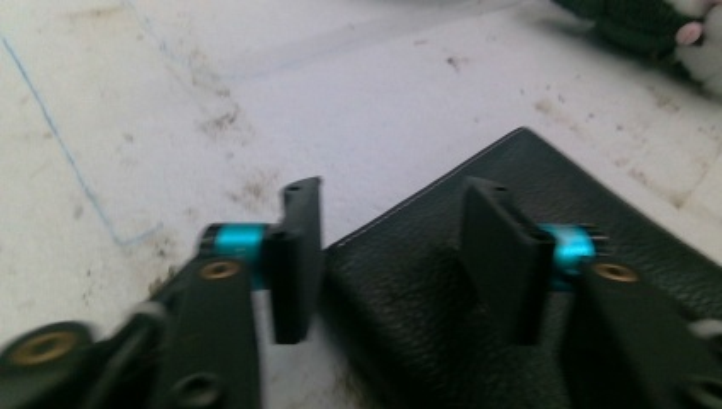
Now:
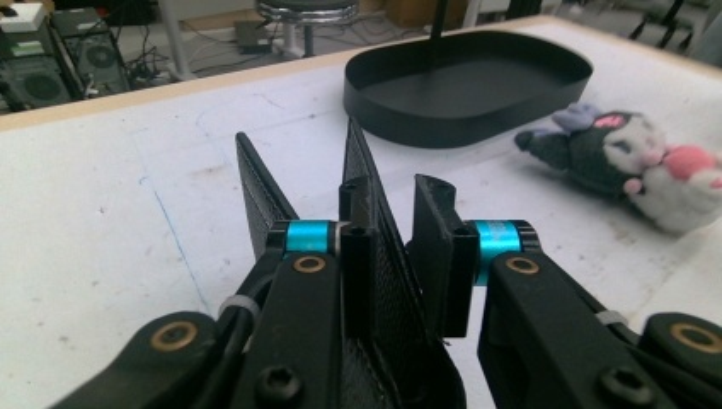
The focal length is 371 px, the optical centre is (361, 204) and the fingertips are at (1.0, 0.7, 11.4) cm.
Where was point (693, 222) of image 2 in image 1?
out of view
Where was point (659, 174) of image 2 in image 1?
out of view
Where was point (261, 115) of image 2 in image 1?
out of view
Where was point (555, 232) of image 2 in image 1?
[585, 98]
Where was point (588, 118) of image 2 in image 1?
out of view
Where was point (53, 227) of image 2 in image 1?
out of view
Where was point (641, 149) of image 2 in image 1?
out of view
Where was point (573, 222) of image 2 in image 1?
[604, 86]
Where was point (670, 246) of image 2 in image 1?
[719, 113]
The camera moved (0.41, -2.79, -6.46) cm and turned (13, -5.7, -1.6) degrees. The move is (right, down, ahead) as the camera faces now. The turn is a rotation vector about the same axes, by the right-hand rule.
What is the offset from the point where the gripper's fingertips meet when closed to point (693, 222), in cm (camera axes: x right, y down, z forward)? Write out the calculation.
In image 1: out of view, so can't triangulate
Estimated depth ≈ 23.7 cm
Right of the camera ≈ 21.5 cm
Down from the camera ≈ 1.1 cm
Offset = (right, down, depth) - fingertips = (21.5, 1.1, 23.7) - (1.0, 0.7, 11.4) = (20.5, 0.4, 12.3) cm
Is that point where the fingertips would close? no
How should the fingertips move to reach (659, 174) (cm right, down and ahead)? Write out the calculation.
In image 1: out of view, so can't triangulate
Estimated depth ≈ 24.1 cm
Right of the camera ≈ 19.6 cm
Down from the camera ≈ -2.0 cm
Offset = (right, down, depth) - fingertips = (19.6, -2.0, 24.1) - (1.0, 0.7, 11.4) = (18.6, -2.7, 12.7) cm
Is that point where the fingertips would close? no
